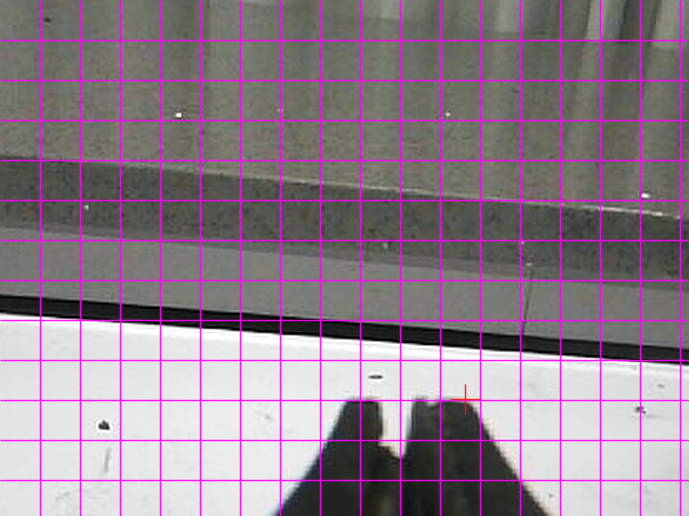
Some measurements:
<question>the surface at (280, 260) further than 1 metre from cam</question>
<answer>No</answer>
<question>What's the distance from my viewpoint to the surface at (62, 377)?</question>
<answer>0.537 metres</answer>
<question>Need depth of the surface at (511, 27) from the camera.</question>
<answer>1.167 metres</answer>
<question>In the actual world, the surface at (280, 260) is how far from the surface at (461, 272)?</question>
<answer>0.106 metres</answer>
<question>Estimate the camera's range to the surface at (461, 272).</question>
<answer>0.592 metres</answer>
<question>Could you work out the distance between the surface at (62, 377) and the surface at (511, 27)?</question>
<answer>0.789 metres</answer>
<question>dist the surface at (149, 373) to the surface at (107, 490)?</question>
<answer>0.105 metres</answer>
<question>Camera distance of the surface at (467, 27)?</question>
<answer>1.161 metres</answer>
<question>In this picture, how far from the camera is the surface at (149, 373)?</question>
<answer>0.546 metres</answer>
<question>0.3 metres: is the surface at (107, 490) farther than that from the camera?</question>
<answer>Yes</answer>
